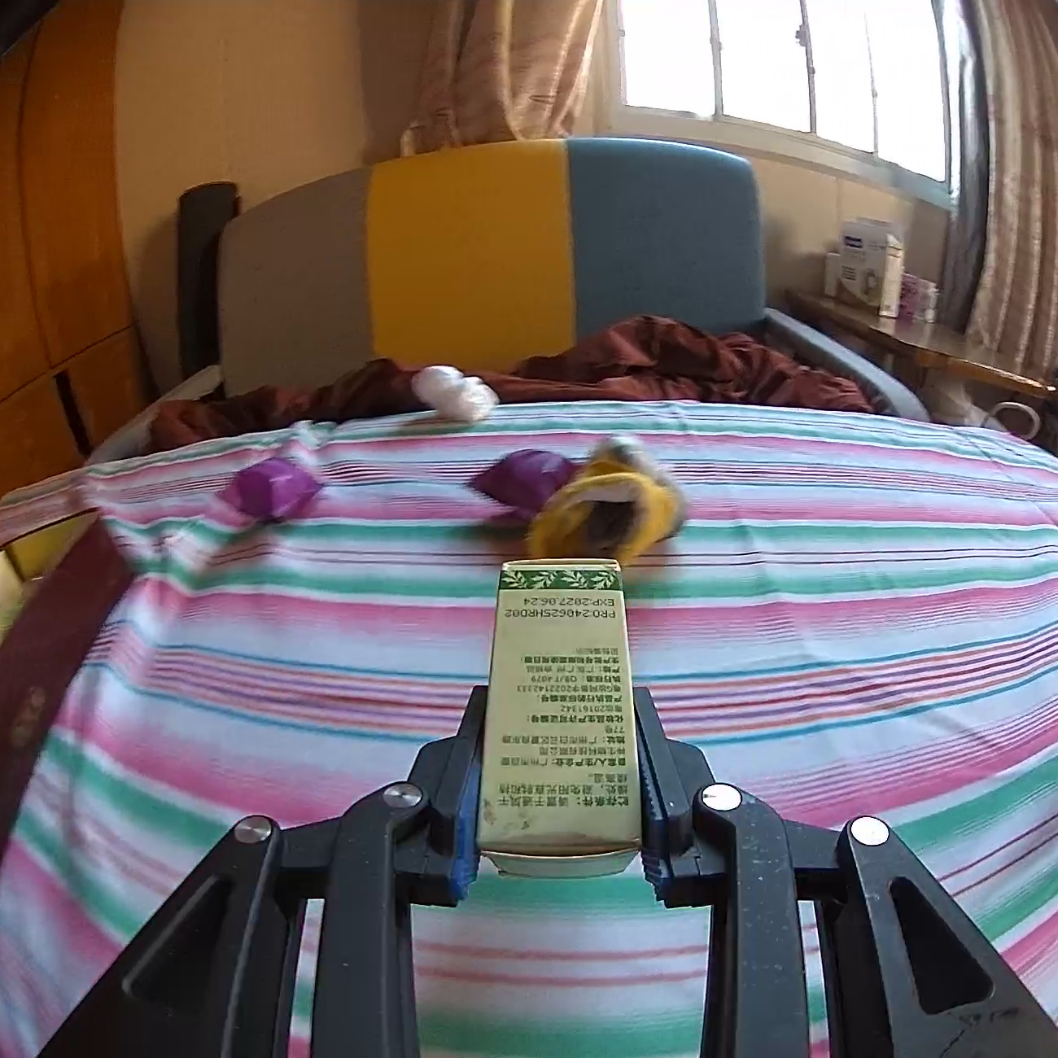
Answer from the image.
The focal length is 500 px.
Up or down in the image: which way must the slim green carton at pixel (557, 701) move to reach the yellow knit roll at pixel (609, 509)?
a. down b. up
b

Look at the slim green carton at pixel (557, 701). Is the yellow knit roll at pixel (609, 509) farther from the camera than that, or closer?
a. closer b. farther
b

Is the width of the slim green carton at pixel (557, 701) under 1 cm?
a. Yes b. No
b

